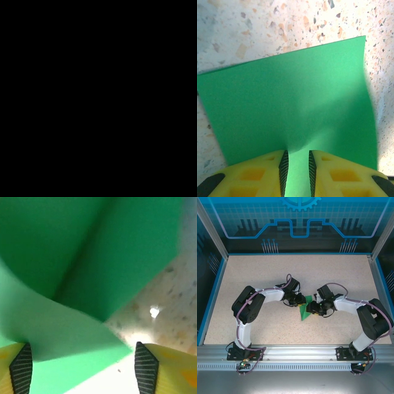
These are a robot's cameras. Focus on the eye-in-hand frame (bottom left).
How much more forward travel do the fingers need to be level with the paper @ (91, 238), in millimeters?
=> Approximately 25 mm.
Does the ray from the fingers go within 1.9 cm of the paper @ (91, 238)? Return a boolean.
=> False
